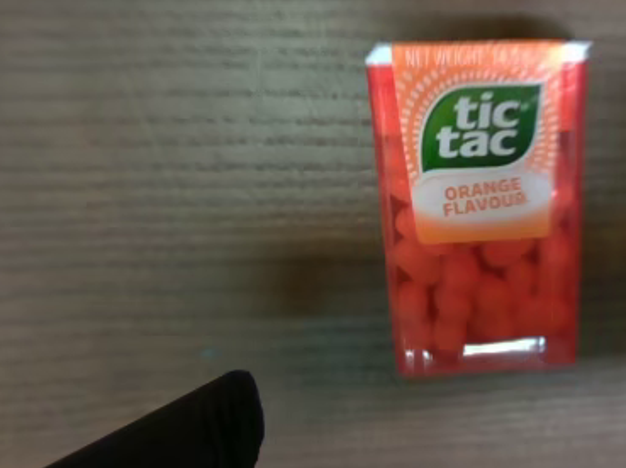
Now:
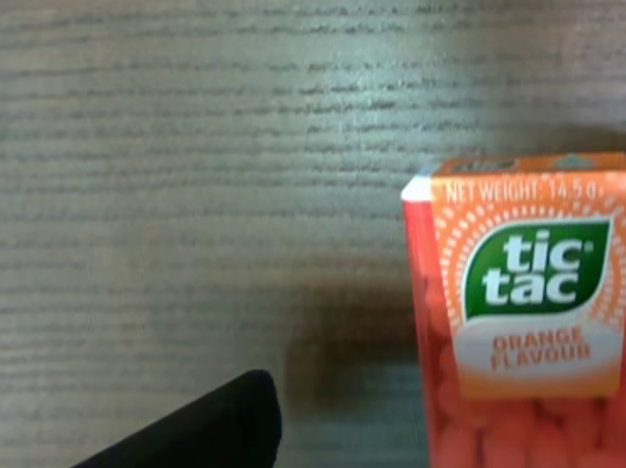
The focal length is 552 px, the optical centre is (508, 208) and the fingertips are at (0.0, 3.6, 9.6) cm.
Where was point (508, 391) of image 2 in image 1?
[459, 233]
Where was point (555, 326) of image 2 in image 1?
[497, 176]
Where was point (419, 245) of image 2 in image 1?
[382, 105]
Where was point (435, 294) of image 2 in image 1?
[395, 151]
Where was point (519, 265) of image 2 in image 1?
[467, 123]
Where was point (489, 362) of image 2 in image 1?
[442, 209]
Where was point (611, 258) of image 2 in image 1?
[543, 117]
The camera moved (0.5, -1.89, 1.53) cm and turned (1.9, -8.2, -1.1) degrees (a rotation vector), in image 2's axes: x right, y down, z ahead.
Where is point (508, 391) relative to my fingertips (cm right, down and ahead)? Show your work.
Match in image 1: (459, 233)
Lens distortion: small
With the camera's turn undone = (459, 233) rotated by (-1.9, 8.2, 1.1) degrees = (537, 251)
Parallax in y = 251 − 391 = -140 px
Pixels from centre = 251 − 208 = 43 px
Depth = (focal length × move down − pixels from centre × move ahead) / parallax = (552 × (-1.89) − 43 × 1.53) / (-140) = (-1043.28 − 65.79) / (-140) = -1109.07 / (-140) = 7.9 cm
Right of the camera = (x − centre x) × depth / focal length = (508 − 508) × 7.9 / 552 = 0.0 cm
Down from the camera = (y − centre y) × depth / focal length = (391 − 208) × 7.9 / 552 = 2.6 cm
From the fingertips = (right, down, depth) − fingertips = (0.0, 2.6, 7.9) − (0.0, 3.6, 9.6) = (0.0, -1.0, -1.7) cm
Between the fingers? maybe
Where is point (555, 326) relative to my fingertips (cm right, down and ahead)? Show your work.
Match in image 1: (497, 176)
Lens distortion: small
With the camera's turn undone = (497, 176) rotated by (-1.9, 8.2, 1.1) degrees = (577, 195)
Parallax in y = 195 − 326 = -131 px
Pixels from centre = 195 − 208 = -13 px
Depth = (focal length × move down − pixels from centre × move ahead) / parallax = (552 × (-1.89) − (-13) × 1.53) / (-131) = (-1043.28 − (-19.89)) / (-131) = -1023.39 / (-131) = 7.8 cm
Right of the camera = (x − centre x) × depth / focal length = (555 − 508) × 7.8 / 552 = 0.7 cm
Down from the camera = (y − centre y) × depth / focal length = (326 − 208) × 7.8 / 552 = 1.7 cm
From the fingertips = (right, down, depth) − fingertips = (0.7, 1.7, 7.8) − (0.0, 3.6, 9.6) = (0.7, -1.9, -1.8) cm
Between the fingers? no
